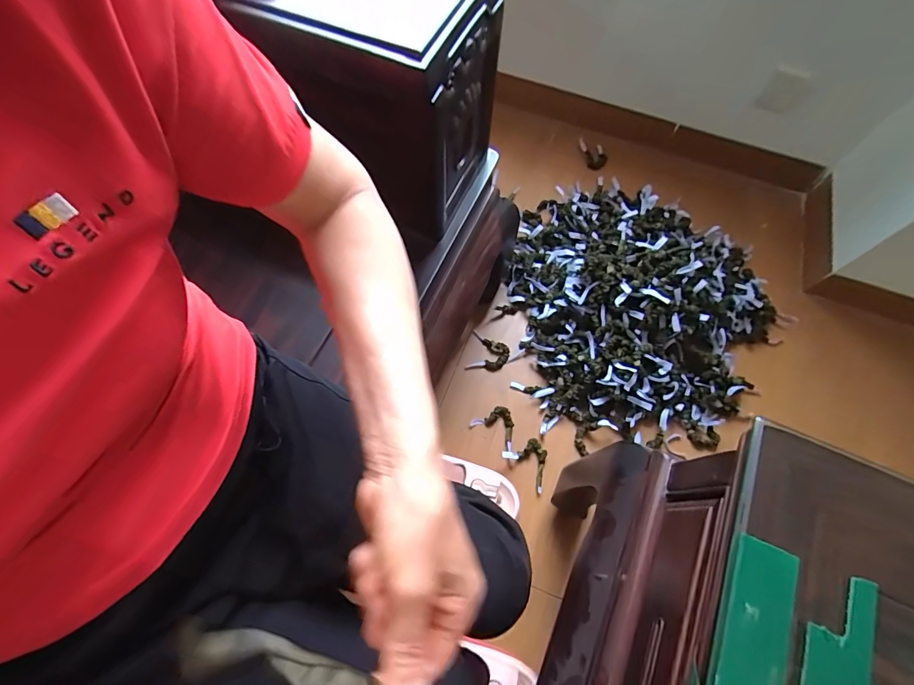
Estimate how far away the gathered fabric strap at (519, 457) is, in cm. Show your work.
Opposite edges: (503, 451), (541, 493)
Actual span ~ 12.0 cm
Span in the image = sqrt((541 - 503)**2 + (493 - 451)**2) = 57 px
Focal length ~ 420 px
Distance = focal length * actual span / span in the image = 420 * 12.0 / 57 = 88.4 cm
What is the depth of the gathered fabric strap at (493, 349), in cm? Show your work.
Opposite edges: (465, 369), (509, 349)
Actual span ~ 11.5 cm
Span in the image = sqrt((509 - 465)**2 + (369 - 349)**2) = 48 px
Distance = focal length * actual span / span in the image = 420 * 11.5 / 48 = 100.6 cm
